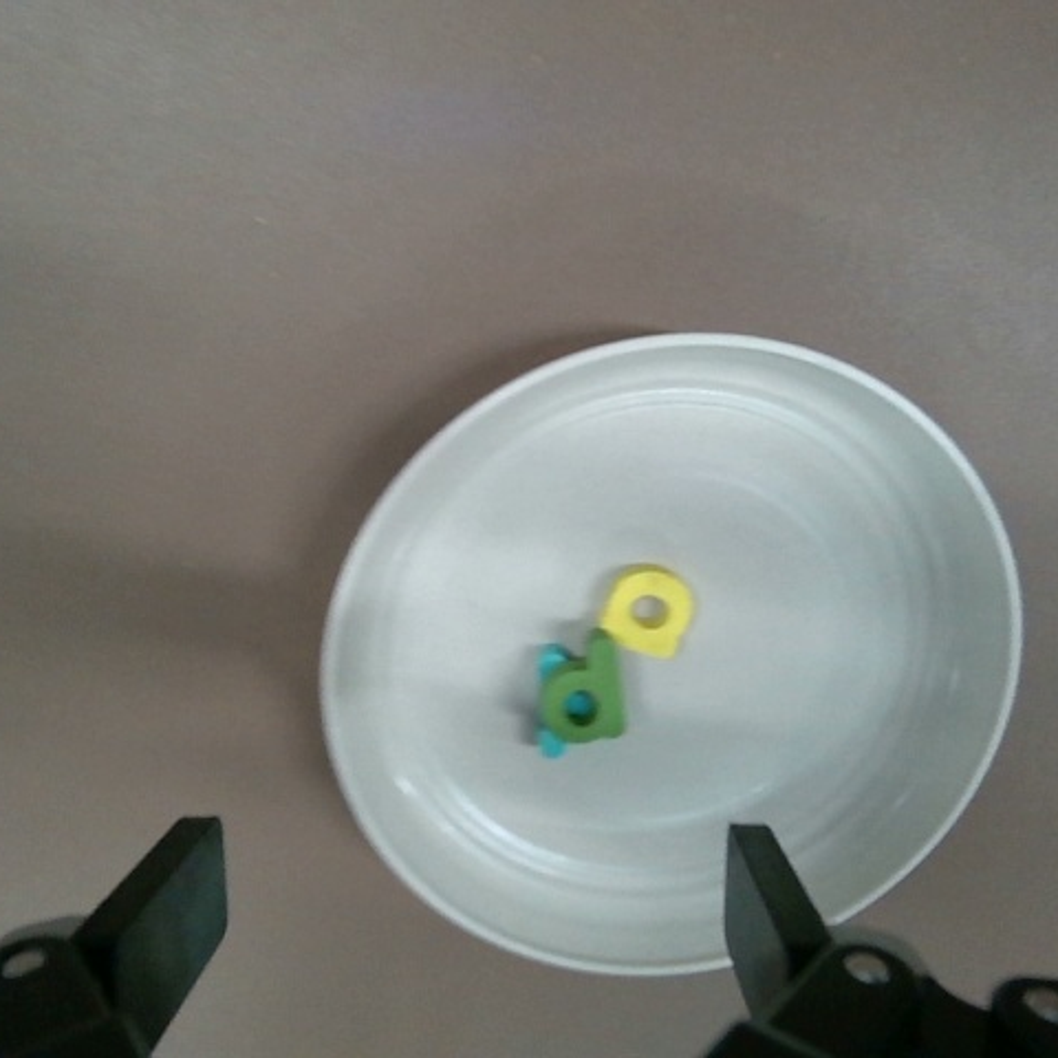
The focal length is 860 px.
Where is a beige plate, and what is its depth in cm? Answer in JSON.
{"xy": [865, 660], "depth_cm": 26.4}
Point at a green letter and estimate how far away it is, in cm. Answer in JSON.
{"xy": [583, 702], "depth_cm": 25.4}
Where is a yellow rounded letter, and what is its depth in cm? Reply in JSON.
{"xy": [649, 613], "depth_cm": 25.4}
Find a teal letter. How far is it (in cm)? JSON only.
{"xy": [549, 660], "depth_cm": 25.3}
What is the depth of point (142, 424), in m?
0.234
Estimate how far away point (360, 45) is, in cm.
21.2
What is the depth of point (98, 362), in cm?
22.9
